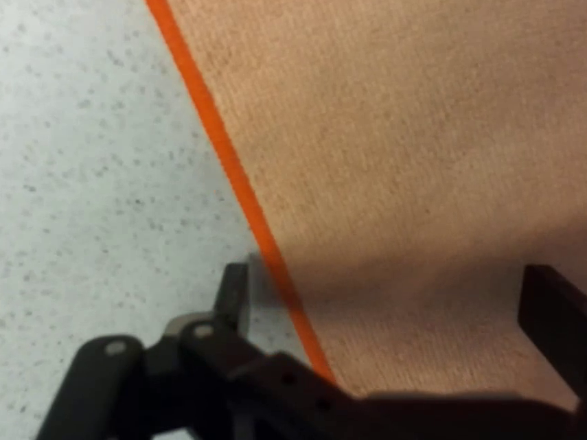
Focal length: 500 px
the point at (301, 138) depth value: 154 mm
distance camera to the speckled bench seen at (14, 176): 157 mm
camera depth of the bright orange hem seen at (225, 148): 155 mm
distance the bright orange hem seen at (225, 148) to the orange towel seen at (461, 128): 72 mm
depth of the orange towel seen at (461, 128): 153 mm
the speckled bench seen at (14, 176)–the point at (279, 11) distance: 96 mm
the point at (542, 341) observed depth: 148 mm
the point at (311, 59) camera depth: 146 mm
